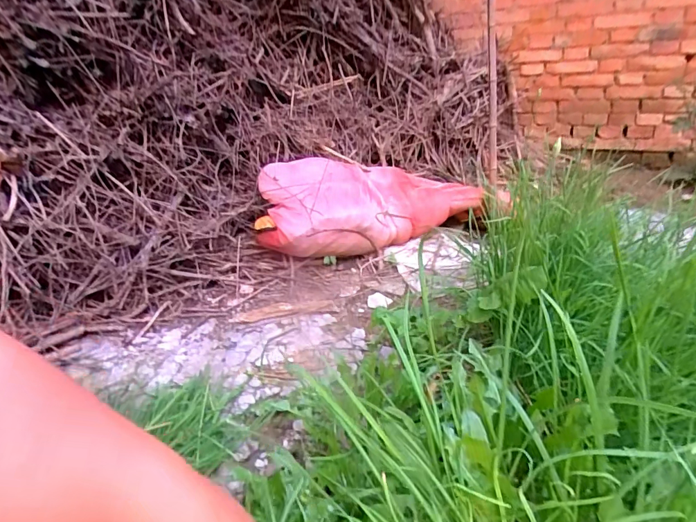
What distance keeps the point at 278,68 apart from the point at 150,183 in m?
0.774

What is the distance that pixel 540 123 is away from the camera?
1.955 m

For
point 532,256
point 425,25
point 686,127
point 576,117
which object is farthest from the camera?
point 576,117

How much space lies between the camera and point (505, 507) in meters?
0.359

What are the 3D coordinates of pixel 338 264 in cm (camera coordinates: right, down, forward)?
(-2.6, 1.1, 118.5)

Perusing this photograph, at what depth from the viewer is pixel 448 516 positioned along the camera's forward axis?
1.221 ft

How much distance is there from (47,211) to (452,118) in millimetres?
1319

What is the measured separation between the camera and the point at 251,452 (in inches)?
26.07

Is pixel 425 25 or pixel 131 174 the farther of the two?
pixel 425 25

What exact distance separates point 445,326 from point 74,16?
1335mm

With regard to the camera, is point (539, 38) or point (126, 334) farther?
point (539, 38)

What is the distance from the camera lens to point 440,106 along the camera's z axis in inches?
59.50

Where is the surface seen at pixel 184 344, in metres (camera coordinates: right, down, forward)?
(-0.359, 0.183, 0.921)

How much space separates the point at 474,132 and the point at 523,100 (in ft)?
1.427

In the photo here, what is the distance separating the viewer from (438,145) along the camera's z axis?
1.667 m

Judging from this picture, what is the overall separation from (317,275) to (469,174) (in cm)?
97.1

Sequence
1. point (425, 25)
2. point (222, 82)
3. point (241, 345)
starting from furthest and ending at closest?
point (425, 25) → point (222, 82) → point (241, 345)

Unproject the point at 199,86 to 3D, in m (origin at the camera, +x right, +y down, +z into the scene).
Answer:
(-0.453, -0.532, 1.277)

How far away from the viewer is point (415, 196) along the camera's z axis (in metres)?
1.255

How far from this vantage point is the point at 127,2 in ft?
4.166

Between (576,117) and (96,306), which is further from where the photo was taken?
(576,117)

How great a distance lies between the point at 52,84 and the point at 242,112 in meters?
0.522

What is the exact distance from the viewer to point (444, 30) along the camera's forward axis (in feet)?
5.421
